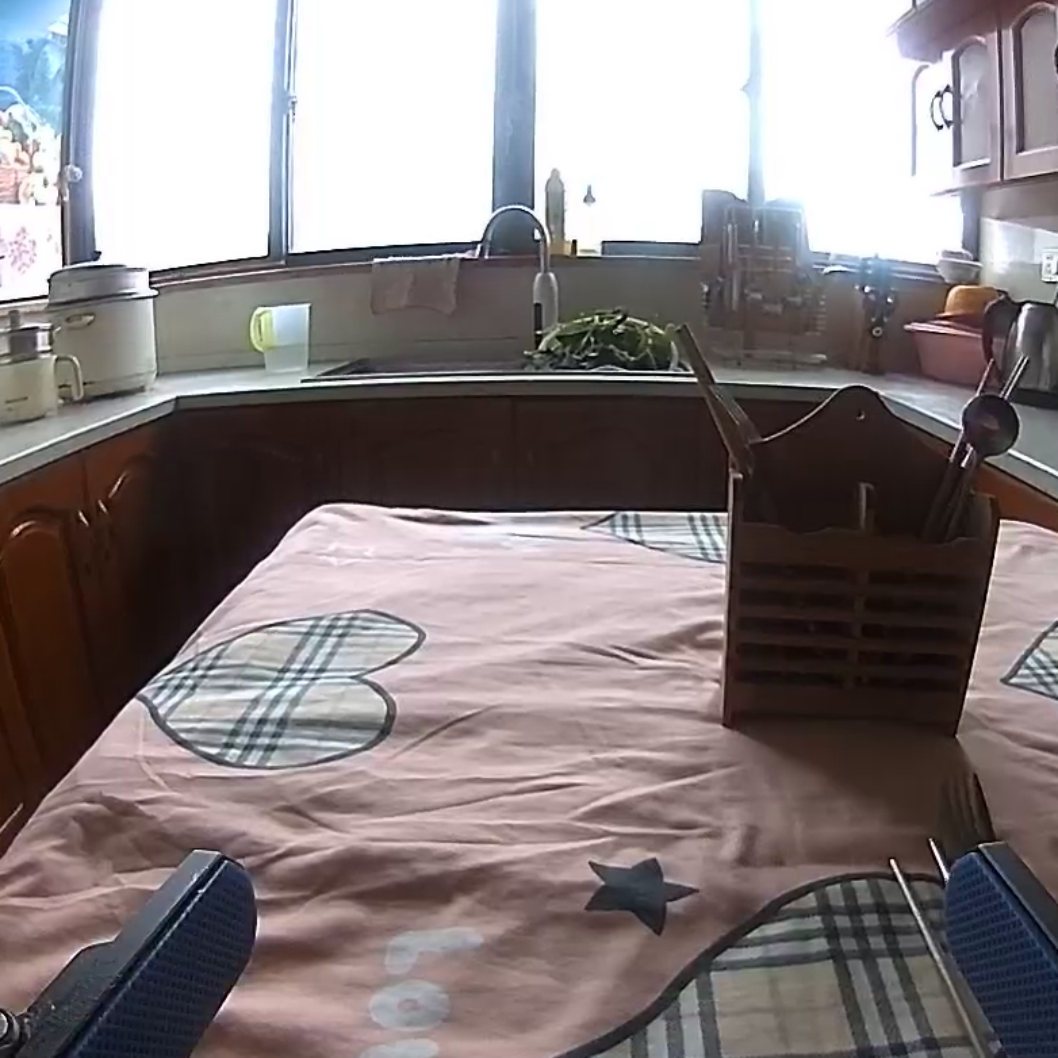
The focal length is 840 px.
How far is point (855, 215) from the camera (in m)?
2.092
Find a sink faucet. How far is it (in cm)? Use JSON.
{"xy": [548, 283], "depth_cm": 187.2}
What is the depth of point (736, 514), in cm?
42.4
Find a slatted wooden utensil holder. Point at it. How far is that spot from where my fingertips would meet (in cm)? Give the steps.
Where the fingertips would meet: pixel (592, 830), depth ~ 13.1 cm
Slatted wooden utensil holder: pixel (840, 618), depth ~ 43.7 cm
Forward = object depth - fingertip depth = 43.7 - 13.1 = 30.6 cm
Right of the fingertips ~ 13.3 cm
Down from the fingertips ~ -3.1 cm
Straight-line distance = sqrt(forward**2 + right**2 + down**2) = sqrt(30.6**2 + 13.3**2 + (-3.1)**2) = 33.5 cm
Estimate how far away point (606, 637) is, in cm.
56.2
